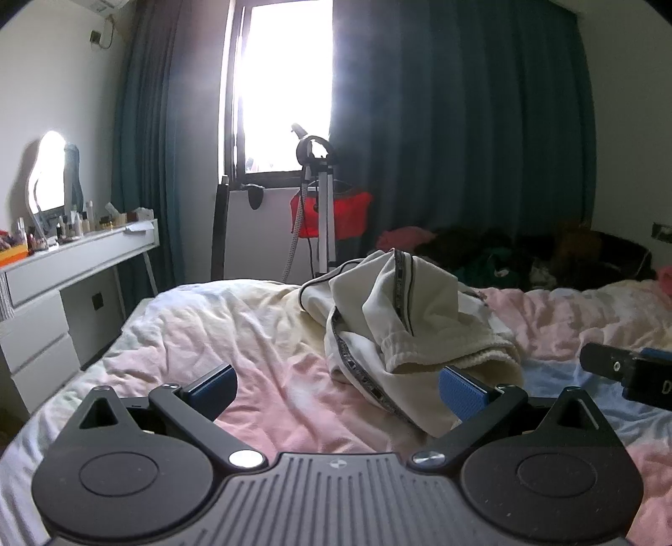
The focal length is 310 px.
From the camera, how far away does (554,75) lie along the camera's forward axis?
4.325ft

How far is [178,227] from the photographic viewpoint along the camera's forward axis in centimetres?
179.9

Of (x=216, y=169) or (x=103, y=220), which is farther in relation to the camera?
(x=216, y=169)

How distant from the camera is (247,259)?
6.177 feet

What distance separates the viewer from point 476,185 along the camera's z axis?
5.302 feet

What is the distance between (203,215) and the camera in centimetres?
183.7

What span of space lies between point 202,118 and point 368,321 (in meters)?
1.94

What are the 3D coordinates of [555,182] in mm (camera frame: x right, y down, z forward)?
(1345, -690, 1546)

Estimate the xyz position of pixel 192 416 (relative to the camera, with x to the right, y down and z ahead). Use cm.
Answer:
(-4.1, 3.4, 7.5)

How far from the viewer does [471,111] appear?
1.49m

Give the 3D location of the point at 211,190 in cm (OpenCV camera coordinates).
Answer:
(-82.0, -64.4, 180.0)

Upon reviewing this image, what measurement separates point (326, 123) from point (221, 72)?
81.1 centimetres

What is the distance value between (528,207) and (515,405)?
1959 millimetres

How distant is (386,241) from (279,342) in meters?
1.11

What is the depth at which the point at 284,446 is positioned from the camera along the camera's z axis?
32.0cm

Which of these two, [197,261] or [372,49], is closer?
[372,49]

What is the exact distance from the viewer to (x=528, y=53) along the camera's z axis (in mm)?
1307

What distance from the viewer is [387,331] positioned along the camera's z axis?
387 mm

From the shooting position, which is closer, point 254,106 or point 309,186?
point 309,186

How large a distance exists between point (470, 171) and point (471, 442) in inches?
72.63

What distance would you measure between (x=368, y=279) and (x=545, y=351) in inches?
13.24
